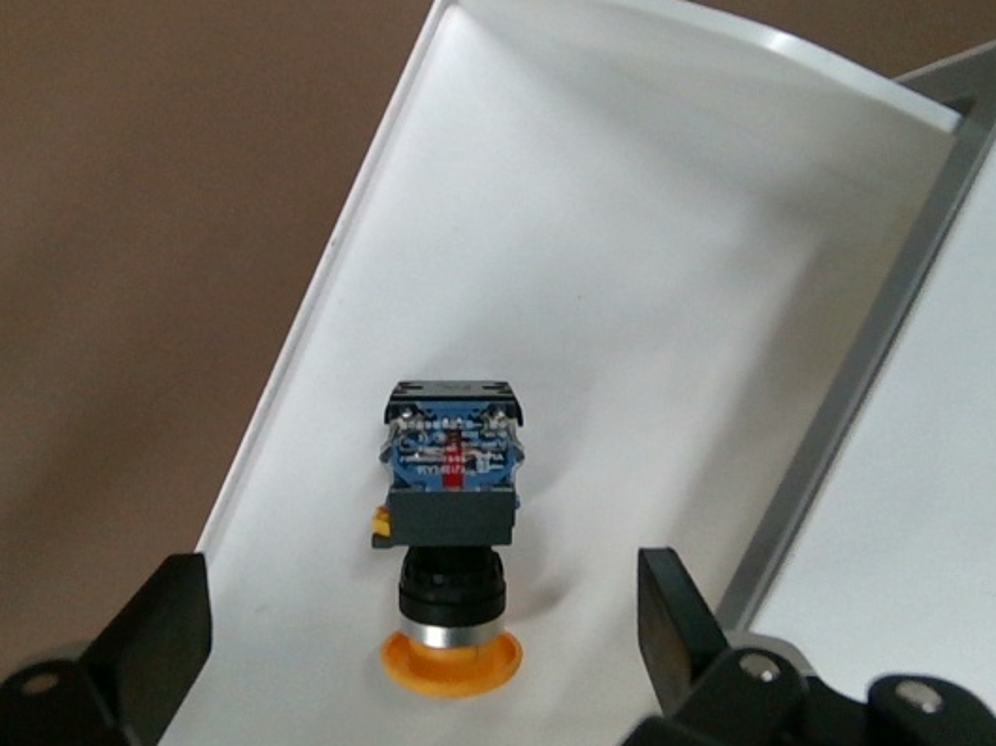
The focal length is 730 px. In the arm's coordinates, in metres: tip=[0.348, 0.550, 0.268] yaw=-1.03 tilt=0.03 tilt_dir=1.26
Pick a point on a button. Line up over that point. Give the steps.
Button: at (450, 496)
Going straight down, the gripper lands at: (432, 513)
Error right in the picture ≈ 0.005 m
Error up in the picture ≈ 0.004 m
Picture right, in the arm's axes = (cos(yaw), sin(yaw)) = (cos(-1.03), sin(-1.03)) = (0.515, -0.857)
Picture up, in the arm's axes = (-sin(yaw), cos(yaw)) = (0.857, 0.515)
Move = error right × picture right + error up × picture up = 0.005 × (0.515, -0.857) + 0.004 × (0.857, 0.515) = (0.006, -0.002) m
Target = tip + move = (0.348, 0.550) + (0.006, -0.002) = (0.354, 0.548) m
Length of the move = √(0.006² + (-0.002)²) = 0.006 m
Lined up already (within 0.02 m)? 0.006 < 0.02, so yes
